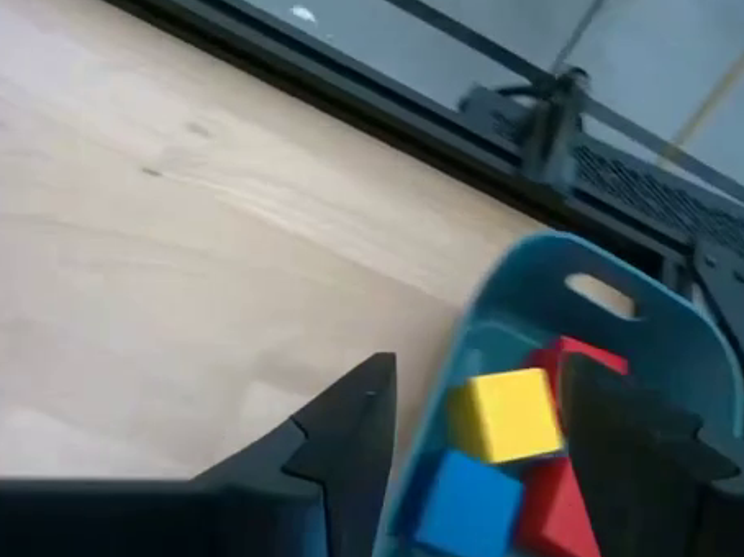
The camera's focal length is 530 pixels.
How far apart are the jaw tips and the teal bin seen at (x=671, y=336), in millimeters? Roughly is fine. Reply in plain English.
The gap between the jaw tips and the teal bin is about 131 mm.
How far apart are the jaw tips and the yellow block, in millimeters? Roughly is fine. Reply in plain English.
The gap between the jaw tips and the yellow block is about 84 mm.
